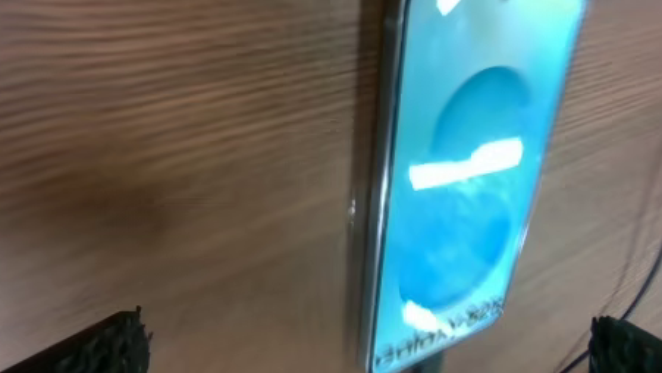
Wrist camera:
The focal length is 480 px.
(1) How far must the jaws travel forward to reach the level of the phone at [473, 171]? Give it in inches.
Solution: ~2.6in
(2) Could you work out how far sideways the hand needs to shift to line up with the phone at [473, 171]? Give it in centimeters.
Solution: Right 3.1cm
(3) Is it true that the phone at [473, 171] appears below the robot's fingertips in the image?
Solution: No
